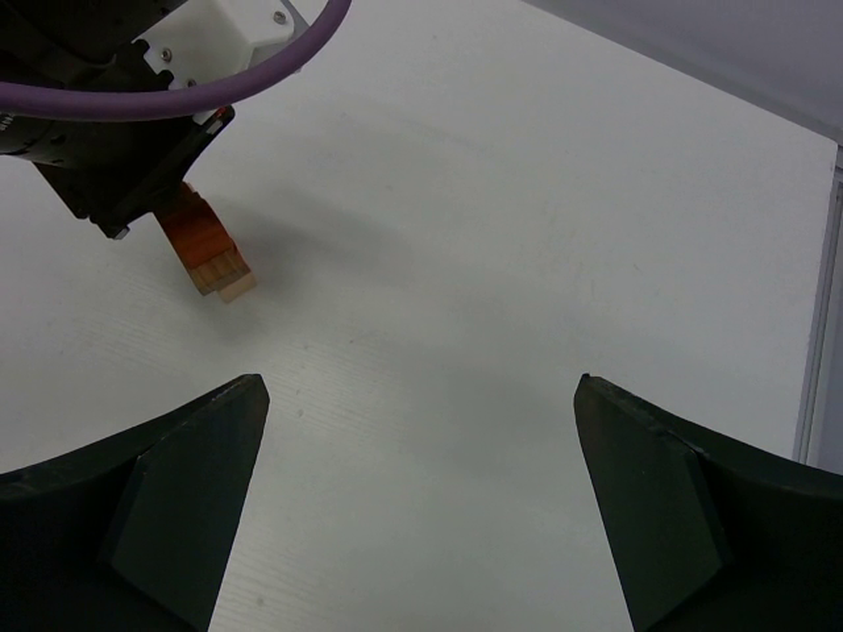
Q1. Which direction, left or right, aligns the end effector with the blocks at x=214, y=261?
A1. left

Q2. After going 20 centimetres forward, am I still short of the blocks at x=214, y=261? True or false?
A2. false

